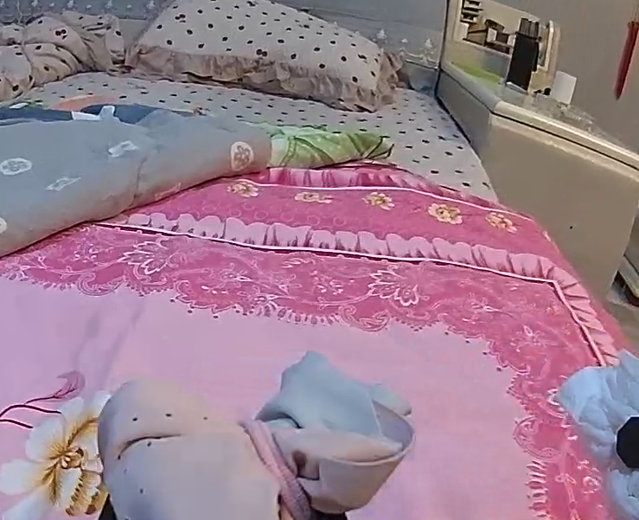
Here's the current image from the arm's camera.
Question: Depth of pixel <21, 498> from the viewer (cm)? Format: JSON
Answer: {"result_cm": 24.3}

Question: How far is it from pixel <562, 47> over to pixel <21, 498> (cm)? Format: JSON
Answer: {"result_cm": 250.4}

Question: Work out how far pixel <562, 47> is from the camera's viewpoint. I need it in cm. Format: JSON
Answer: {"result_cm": 208.3}

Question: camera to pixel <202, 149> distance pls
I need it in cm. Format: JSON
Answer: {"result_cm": 68.3}

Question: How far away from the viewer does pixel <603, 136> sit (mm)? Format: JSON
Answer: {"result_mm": 1267}

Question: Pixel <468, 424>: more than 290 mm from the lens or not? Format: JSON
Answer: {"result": true}

